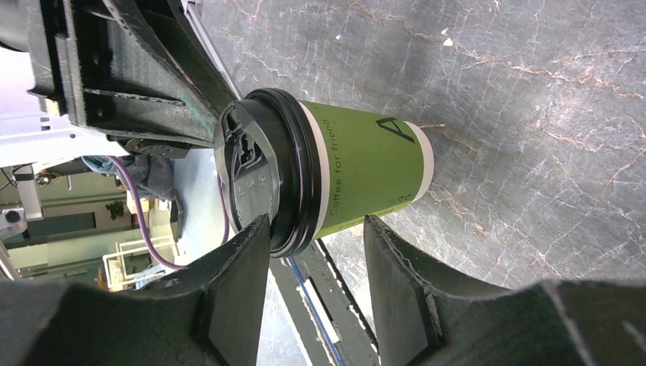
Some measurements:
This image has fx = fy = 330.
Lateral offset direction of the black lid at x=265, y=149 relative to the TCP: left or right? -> Left
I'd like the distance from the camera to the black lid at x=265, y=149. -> 14.5 cm
